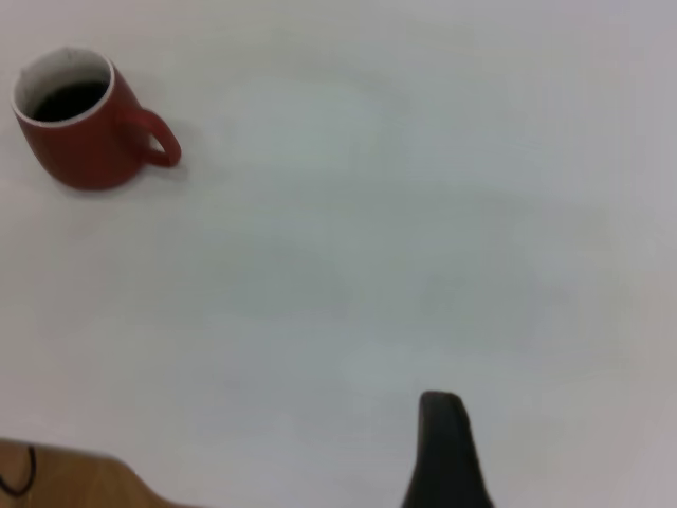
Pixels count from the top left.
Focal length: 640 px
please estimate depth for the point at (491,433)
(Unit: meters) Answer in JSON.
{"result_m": 0.472}
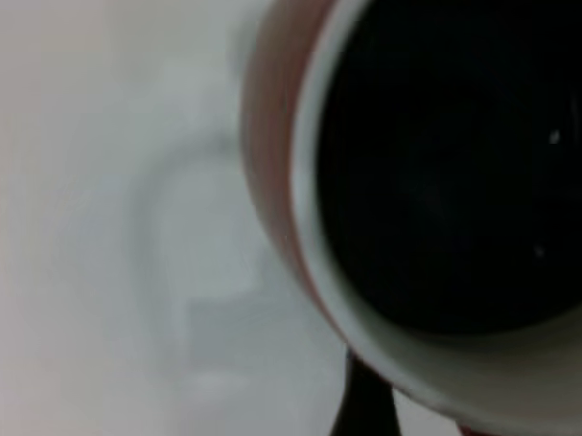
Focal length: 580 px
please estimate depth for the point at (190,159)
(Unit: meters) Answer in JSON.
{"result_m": 0.179}
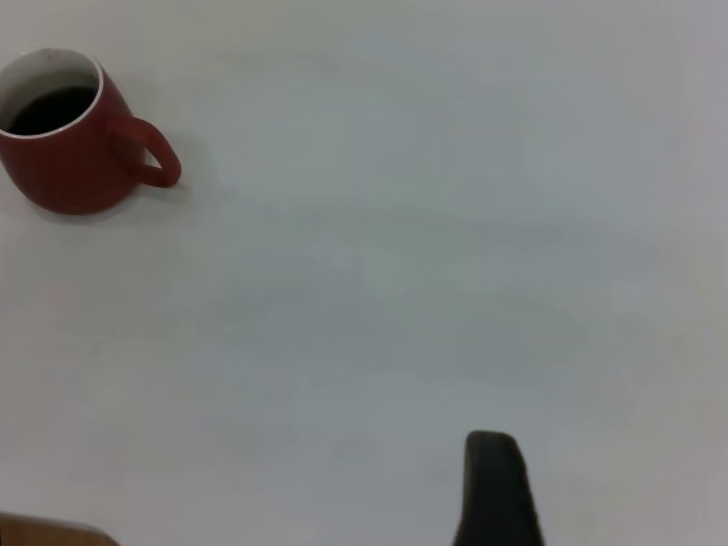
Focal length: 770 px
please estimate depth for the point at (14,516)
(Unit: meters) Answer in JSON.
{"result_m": 0.467}
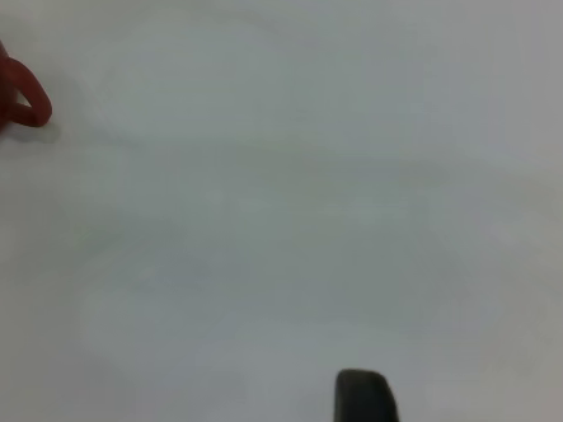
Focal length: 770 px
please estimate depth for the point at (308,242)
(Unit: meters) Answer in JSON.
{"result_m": 0.543}
